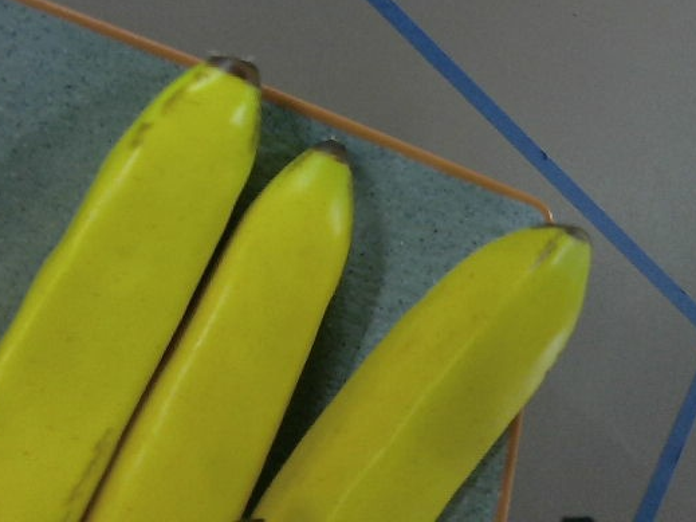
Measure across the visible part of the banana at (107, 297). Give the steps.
True span ≈ 3.5 cm
Edges: (43, 265), (174, 331)
Span in pixels = sqrt((174 - 43)^2 + (331 - 265)^2) = 147 px
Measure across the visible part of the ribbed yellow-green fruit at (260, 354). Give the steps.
True span ≈ 3.1 cm
Edges: (191, 320), (298, 374)
Span in pixels = sqrt((298 - 191)^2 + (374 - 320)^2) = 120 px
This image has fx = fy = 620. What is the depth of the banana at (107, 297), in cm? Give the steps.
Depth = focal length * true span / span in pixels = 620 * 3.5 / 147 = 14.8 cm
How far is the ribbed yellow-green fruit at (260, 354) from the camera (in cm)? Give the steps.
Depth = focal length * true span / span in pixels = 620 * 3.1 / 120 = 16.0 cm
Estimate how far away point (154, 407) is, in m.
0.150
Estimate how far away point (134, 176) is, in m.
0.156
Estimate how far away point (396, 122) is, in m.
0.275
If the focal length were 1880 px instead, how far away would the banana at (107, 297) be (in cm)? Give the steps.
Depth = focal length * true span / span in pixels = 1880 * 3.5 / 147 = 44.8 cm
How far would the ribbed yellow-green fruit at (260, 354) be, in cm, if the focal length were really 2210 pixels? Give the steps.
Depth = focal length * true span / span in pixels = 2210 * 3.1 / 120 = 57.1 cm
